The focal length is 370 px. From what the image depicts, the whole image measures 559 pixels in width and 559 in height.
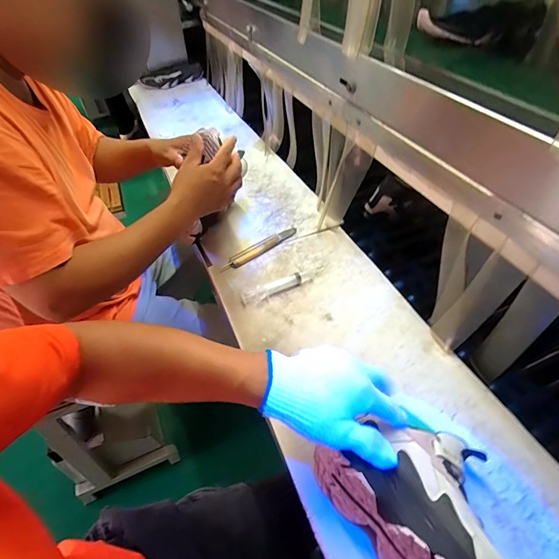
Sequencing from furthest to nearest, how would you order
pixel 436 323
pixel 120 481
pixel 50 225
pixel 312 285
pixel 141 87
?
pixel 141 87
pixel 120 481
pixel 312 285
pixel 436 323
pixel 50 225

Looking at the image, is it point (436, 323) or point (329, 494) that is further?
point (436, 323)

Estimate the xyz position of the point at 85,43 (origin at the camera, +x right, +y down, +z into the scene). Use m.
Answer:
(-0.198, -0.240, 0.378)

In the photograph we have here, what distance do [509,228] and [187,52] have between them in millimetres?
1704

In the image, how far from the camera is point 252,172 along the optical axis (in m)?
0.994

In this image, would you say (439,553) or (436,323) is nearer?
(439,553)

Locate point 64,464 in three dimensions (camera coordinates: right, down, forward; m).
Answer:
(-0.526, 0.455, 0.909)

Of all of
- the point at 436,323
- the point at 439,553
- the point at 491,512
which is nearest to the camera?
the point at 439,553

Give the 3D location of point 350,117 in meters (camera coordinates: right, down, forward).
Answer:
(0.128, -0.290, 0.663)

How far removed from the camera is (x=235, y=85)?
126.6 centimetres

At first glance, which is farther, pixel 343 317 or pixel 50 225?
pixel 343 317

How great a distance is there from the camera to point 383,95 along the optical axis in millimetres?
653

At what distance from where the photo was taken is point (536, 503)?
0.427 metres

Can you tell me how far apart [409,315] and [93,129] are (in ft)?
2.468

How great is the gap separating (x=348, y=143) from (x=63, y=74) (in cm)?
45.6

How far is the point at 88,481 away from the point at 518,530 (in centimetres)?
106.2

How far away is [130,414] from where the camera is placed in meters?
1.054

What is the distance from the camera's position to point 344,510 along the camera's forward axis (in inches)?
16.08

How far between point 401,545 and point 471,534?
2.58 inches

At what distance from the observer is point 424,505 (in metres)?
0.358

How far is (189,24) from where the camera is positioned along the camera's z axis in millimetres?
1571

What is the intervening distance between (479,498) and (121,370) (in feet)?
1.413

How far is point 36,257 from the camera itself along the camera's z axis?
0.476 metres
